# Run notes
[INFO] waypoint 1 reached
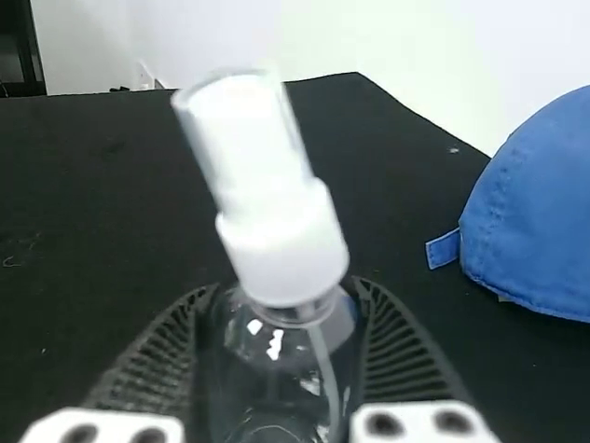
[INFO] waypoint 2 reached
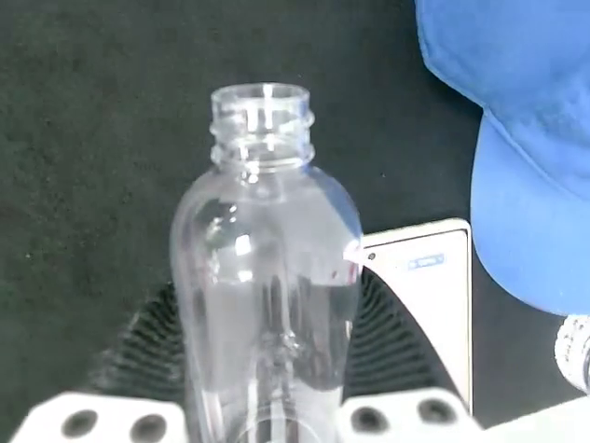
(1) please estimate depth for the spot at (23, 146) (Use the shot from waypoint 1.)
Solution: Roughly 27.2 centimeters from the viewpoint.
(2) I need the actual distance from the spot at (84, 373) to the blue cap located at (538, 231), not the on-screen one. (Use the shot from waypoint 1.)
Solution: It comes to 22.6 centimeters.
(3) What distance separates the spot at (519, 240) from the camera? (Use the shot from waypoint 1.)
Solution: The camera is 23.2 centimeters from the spot at (519, 240).
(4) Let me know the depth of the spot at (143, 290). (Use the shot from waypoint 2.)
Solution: The depth is 20.5 centimeters.
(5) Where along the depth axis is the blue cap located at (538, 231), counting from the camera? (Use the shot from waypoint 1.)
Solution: 22.6 centimeters, roughly.
